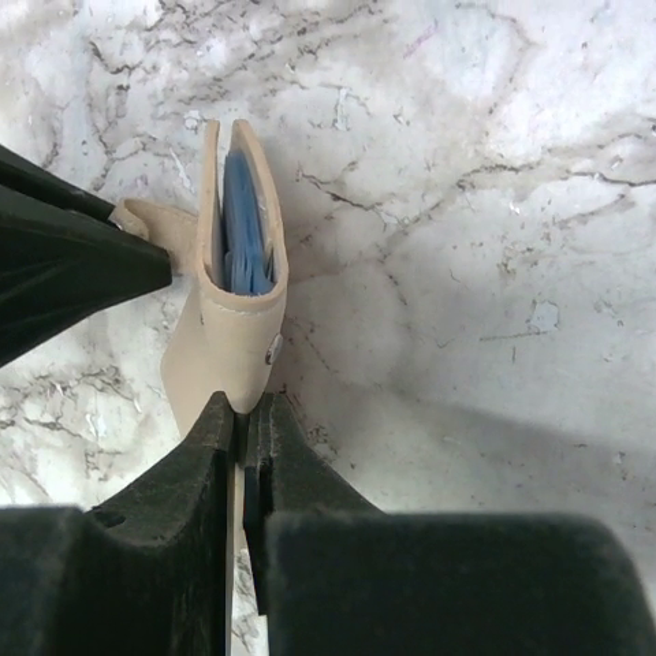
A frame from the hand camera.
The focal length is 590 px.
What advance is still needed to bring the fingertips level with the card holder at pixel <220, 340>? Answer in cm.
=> 0.6cm.
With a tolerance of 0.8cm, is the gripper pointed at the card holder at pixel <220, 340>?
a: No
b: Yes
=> a
